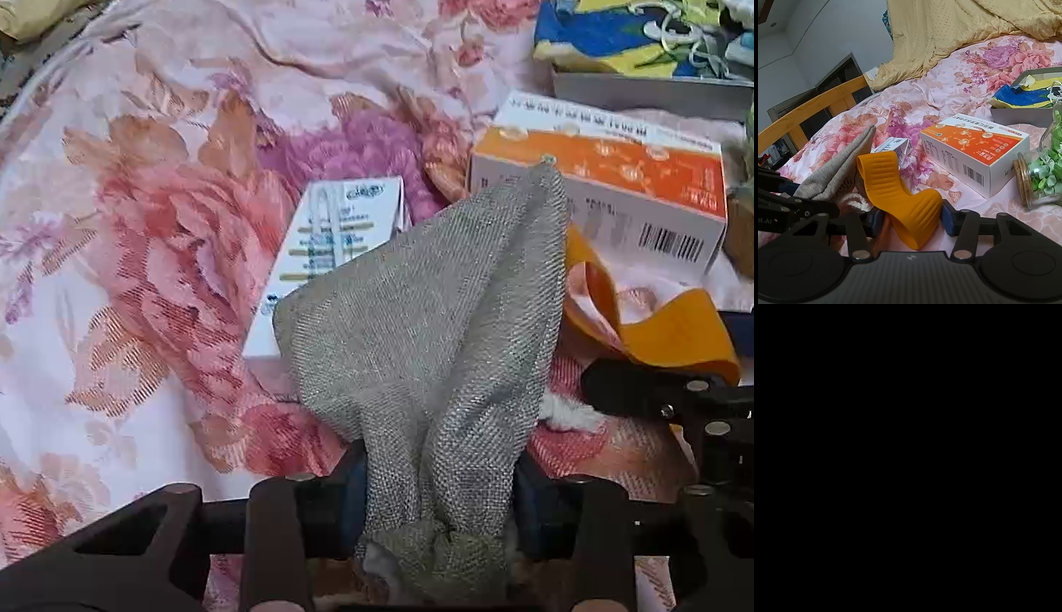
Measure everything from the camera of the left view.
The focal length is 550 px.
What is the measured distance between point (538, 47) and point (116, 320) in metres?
0.311

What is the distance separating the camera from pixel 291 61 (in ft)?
1.414

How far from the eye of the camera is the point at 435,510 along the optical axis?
4.80 inches

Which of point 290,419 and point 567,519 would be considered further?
point 290,419

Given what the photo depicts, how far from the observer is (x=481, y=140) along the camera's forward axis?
25.7 centimetres

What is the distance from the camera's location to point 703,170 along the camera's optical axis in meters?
0.237

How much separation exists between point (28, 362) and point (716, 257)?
320 mm

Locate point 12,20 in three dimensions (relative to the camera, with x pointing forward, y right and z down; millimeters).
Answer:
(449, -414, -314)

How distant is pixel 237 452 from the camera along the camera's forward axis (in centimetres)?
20.0

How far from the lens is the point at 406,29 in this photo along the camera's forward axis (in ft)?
1.508

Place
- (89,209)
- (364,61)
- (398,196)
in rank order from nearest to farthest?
1. (89,209)
2. (398,196)
3. (364,61)

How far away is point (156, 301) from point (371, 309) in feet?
0.347

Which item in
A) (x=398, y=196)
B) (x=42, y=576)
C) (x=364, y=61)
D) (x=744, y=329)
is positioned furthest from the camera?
(x=364, y=61)

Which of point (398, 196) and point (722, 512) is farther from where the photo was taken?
point (398, 196)

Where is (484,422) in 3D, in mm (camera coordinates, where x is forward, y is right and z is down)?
(124, 25, 27)

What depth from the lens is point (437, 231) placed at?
161 millimetres

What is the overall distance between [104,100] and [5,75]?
12.06 inches

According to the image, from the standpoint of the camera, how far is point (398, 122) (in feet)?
1.080

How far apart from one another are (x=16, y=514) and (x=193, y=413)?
78 millimetres

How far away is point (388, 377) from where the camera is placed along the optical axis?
0.146m

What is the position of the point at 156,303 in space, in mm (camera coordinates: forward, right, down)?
(216, -91, -2)

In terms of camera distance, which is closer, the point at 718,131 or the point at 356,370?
the point at 356,370

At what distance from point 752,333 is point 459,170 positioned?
0.543ft
